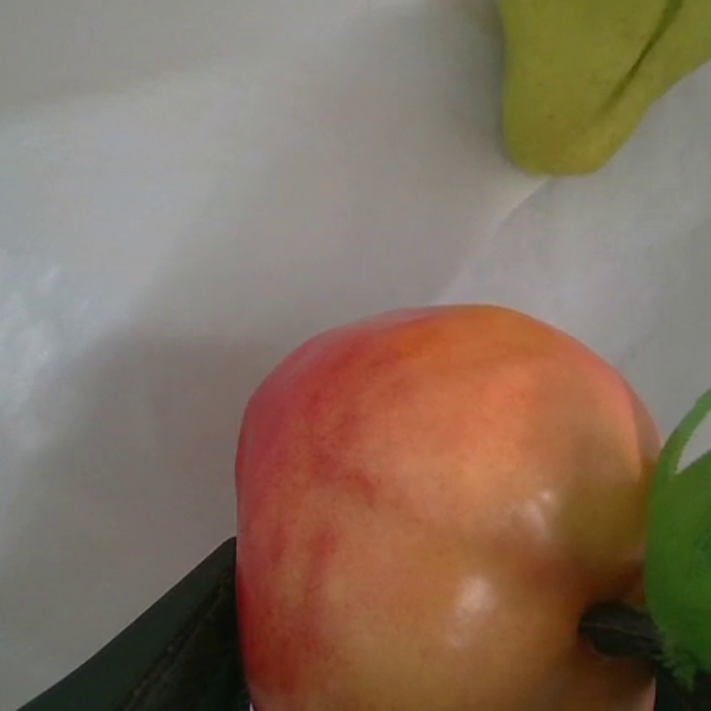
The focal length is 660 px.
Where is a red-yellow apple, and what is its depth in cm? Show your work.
Location: (446, 461)
Edge pixels: (238, 525), (644, 525)
Span in pixels = 644 - 238 = 406 px
Actual span: about 4.8 cm
Distance = focal length * actual span / span in pixels = 660 * 4.8 / 406 = 7.8 cm
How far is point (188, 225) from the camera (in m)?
0.14
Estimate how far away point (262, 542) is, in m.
0.08
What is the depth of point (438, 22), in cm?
17.5
